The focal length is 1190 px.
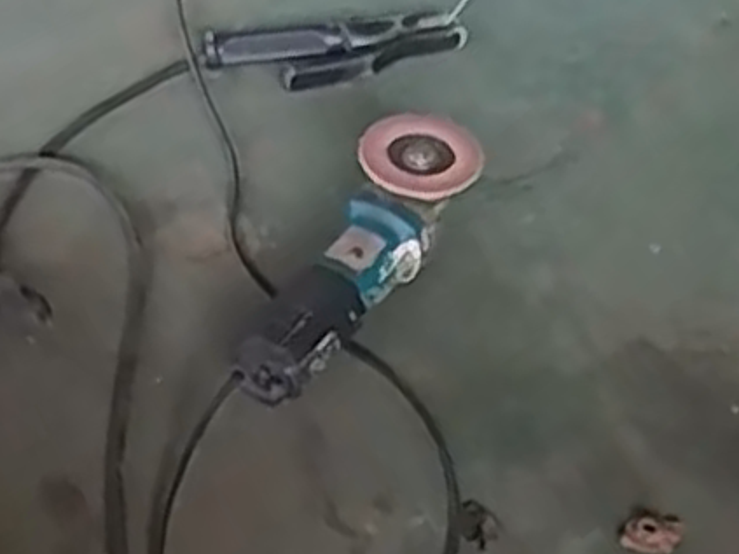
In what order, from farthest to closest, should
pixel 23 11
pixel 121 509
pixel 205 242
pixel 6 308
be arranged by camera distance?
pixel 23 11 > pixel 205 242 > pixel 6 308 > pixel 121 509

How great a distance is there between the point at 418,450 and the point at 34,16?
612mm

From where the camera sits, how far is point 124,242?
98.5 centimetres

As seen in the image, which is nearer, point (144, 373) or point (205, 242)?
point (144, 373)

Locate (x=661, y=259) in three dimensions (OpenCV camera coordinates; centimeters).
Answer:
(25.1, -1.5, 102.3)

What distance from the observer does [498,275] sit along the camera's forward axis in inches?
39.25

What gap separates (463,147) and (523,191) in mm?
134

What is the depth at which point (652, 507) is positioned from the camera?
83.5cm

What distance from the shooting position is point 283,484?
32.63 inches

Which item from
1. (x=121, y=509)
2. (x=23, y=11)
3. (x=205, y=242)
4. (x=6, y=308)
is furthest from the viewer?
(x=23, y=11)

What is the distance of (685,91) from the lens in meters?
1.18

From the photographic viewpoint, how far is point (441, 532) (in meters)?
0.82

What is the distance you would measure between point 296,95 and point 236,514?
466mm

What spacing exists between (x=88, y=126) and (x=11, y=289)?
24.7 cm

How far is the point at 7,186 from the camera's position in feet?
3.38

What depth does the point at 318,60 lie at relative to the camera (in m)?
1.16

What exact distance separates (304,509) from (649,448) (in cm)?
25.7

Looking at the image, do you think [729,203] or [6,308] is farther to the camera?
[729,203]

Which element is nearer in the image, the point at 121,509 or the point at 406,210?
the point at 121,509

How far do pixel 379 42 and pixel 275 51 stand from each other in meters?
0.10

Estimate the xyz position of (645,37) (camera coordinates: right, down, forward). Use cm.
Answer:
(29.1, -25.2, 124.8)

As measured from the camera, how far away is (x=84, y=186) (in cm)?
102.6

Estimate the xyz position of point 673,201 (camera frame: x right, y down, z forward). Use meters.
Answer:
(0.276, -0.068, 1.080)
